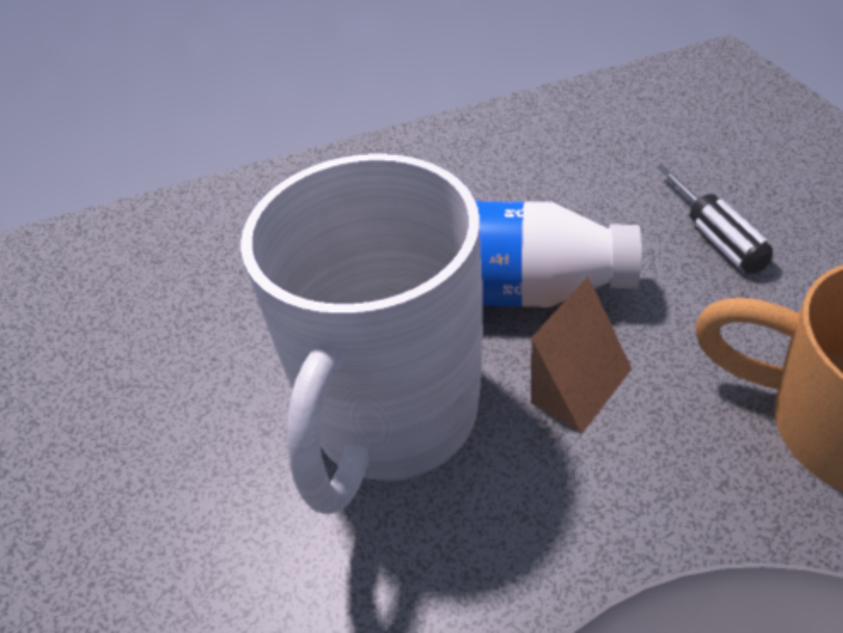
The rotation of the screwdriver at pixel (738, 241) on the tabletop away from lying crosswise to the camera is 68 deg.
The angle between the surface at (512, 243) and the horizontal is 35 deg.
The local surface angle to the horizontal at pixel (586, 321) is 59 deg.
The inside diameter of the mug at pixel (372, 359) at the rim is 7.4 centimetres.
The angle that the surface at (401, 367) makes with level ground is 89 deg.
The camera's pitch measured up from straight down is 42 deg.
